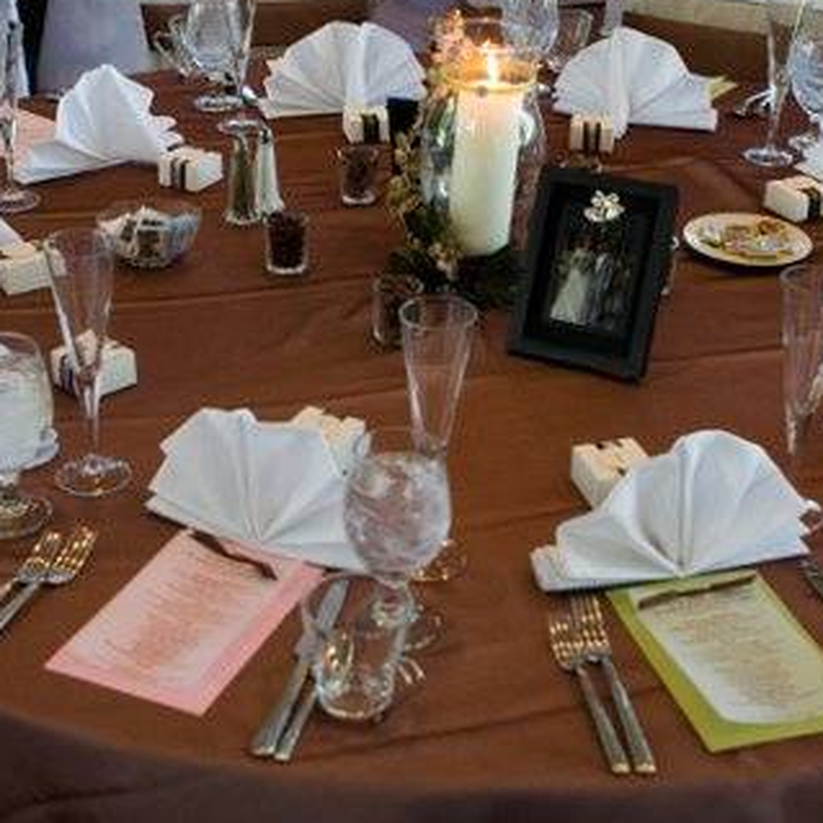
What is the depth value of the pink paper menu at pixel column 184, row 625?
166.4 cm
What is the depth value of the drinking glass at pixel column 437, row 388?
176.9 cm
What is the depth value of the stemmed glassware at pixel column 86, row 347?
182.0 cm
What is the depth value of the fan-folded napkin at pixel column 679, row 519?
173.8 cm
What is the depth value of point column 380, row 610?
163.2 cm
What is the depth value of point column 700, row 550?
173.3 cm
